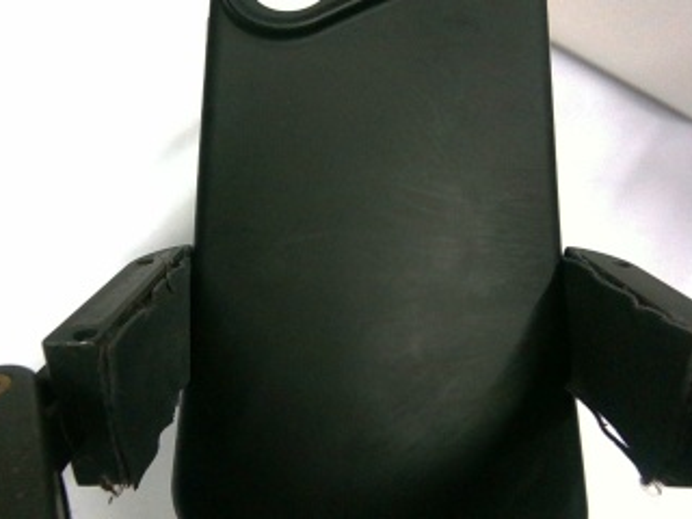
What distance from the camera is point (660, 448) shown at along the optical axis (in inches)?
2.63

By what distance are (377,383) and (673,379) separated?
0.139 ft

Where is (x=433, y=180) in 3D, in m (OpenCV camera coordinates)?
(0.016, -0.014, 0.086)

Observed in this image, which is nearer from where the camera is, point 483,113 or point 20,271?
point 483,113

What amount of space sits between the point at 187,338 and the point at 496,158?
0.065 metres

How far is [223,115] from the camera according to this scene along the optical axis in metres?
0.085

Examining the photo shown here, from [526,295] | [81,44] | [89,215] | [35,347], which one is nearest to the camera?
[526,295]

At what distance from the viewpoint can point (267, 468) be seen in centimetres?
7.8

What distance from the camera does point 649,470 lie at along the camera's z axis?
0.069 metres

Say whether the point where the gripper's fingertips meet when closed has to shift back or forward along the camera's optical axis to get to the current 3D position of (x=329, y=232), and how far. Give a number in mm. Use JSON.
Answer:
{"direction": "back", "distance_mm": 31}

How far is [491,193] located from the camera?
8.7 centimetres

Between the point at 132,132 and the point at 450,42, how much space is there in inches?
5.52

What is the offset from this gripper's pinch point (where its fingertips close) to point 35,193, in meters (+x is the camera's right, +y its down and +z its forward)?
(-0.120, -0.032, 0.055)

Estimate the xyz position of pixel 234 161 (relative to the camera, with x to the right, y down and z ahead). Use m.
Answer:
(-0.020, -0.018, 0.084)

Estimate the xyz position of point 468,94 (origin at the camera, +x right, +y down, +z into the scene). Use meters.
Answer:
(0.023, -0.031, 0.090)

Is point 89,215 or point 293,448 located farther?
point 89,215

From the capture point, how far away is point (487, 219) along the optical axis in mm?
86

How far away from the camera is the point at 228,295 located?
0.082 metres

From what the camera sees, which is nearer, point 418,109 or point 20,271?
point 418,109

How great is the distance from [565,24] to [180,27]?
6.83 inches

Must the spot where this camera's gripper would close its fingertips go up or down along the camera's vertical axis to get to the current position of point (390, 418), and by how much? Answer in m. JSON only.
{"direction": "down", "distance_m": 0.020}

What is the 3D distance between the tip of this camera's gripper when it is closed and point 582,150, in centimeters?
14.2

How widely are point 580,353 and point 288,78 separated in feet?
0.235

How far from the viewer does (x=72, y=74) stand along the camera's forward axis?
7.60 inches

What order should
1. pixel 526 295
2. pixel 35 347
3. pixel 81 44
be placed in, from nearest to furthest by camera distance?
pixel 526 295 → pixel 35 347 → pixel 81 44

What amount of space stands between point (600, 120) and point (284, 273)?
0.191 metres

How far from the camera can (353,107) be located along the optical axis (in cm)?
8.7
